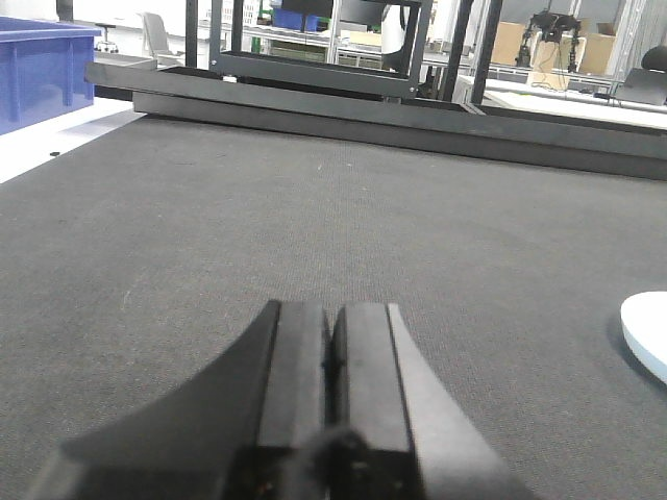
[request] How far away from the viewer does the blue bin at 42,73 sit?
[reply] It's about 861mm away.
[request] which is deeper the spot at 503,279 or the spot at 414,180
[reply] Looks like the spot at 414,180.
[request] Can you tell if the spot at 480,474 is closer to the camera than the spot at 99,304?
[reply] yes
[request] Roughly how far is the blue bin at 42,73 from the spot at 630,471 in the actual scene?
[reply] They're about 942mm apart.
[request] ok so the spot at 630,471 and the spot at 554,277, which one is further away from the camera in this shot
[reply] The spot at 554,277, I'd say.
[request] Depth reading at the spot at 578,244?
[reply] It's 626mm away.
